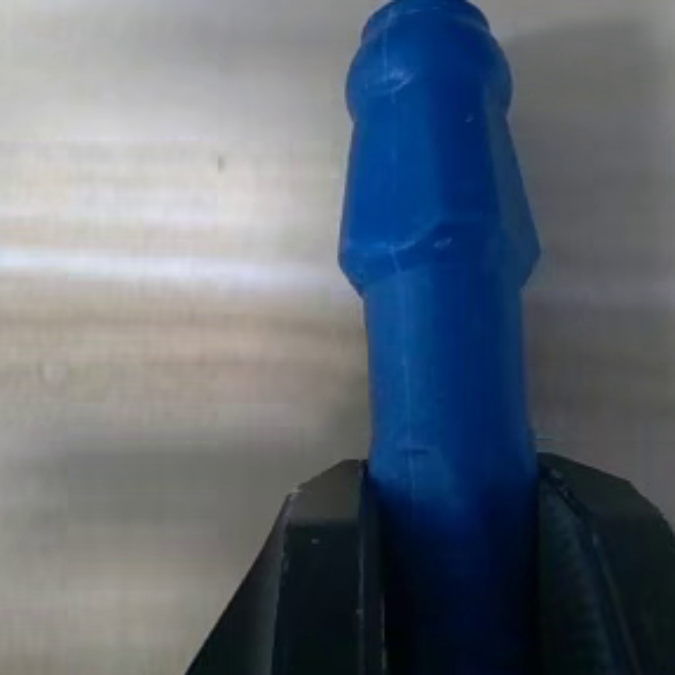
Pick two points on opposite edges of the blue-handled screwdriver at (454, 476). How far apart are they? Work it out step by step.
Actual span ≈ 1.6 cm
Opposite edges: (368, 479), (534, 474)
Span in the image = √((534 - 368)² + (479 - 474)²) = 166 px
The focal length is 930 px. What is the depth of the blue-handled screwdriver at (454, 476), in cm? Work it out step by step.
Depth = focal length × actual span / span in the image = 930 × 1.6 / 166 = 9.0 cm
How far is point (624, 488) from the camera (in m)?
0.087
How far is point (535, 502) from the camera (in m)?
0.089
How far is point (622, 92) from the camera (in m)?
0.125
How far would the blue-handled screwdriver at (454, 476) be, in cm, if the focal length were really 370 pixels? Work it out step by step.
Depth = focal length × actual span / span in the image = 370 × 1.6 / 166 = 3.6 cm
